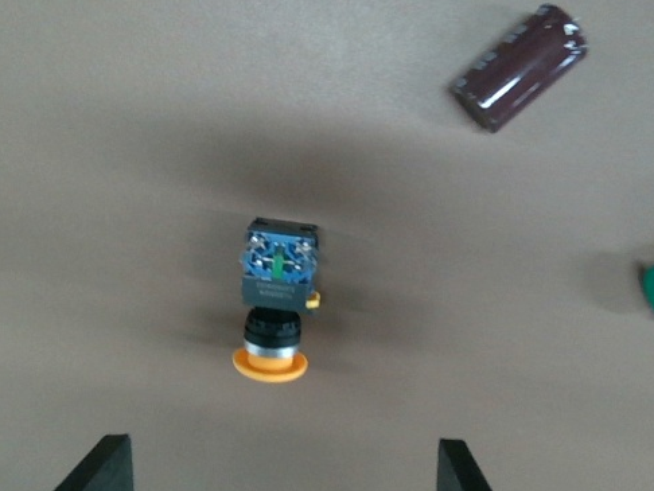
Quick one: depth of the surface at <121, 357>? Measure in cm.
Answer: 29.7 cm.
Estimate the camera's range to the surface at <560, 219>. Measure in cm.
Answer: 26.8 cm.
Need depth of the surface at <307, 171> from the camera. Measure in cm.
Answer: 26.5 cm.
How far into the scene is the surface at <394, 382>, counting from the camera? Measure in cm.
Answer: 29.8 cm.
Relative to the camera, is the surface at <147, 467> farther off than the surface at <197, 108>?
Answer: Yes.
